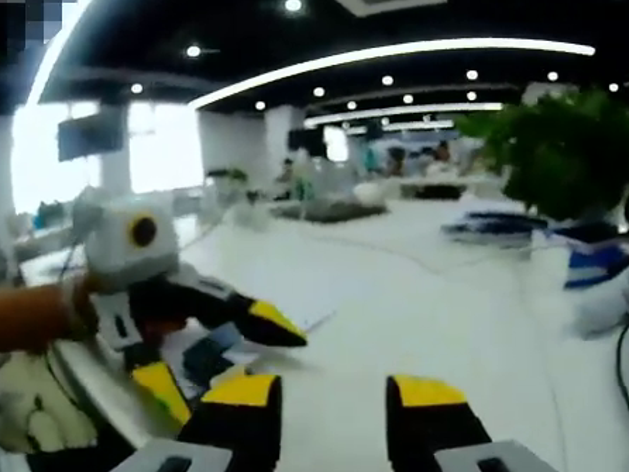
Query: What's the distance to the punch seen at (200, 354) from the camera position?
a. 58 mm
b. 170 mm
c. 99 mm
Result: b. 170 mm
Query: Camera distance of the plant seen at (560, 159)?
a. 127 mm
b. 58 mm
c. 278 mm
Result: c. 278 mm
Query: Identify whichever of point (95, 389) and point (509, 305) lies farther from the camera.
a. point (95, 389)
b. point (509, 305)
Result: b. point (509, 305)
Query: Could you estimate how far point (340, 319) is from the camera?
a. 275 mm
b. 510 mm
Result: a. 275 mm
